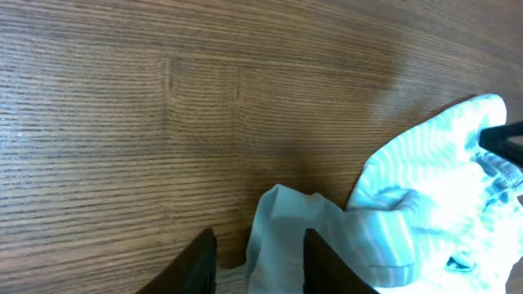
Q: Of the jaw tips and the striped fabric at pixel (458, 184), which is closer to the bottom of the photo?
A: the jaw tips
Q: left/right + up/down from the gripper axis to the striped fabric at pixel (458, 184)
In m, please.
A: right 0.173 m, then down 0.058 m
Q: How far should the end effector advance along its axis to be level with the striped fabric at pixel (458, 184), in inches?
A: 4.8 in
